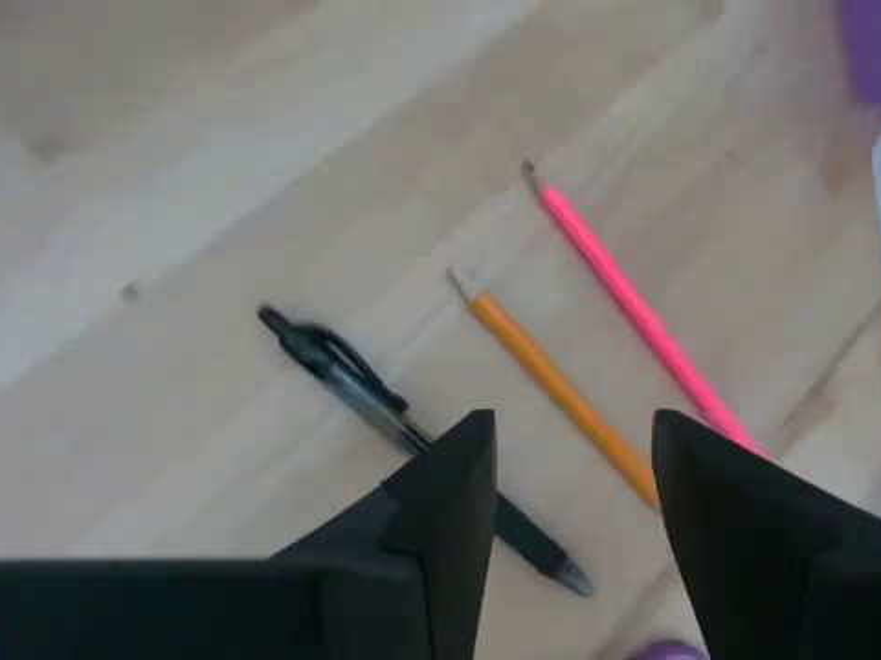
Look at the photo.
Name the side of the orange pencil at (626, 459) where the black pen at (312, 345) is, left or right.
Left.
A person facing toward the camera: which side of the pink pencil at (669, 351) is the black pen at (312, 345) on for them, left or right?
Right.
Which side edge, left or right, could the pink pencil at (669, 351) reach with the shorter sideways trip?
Right.
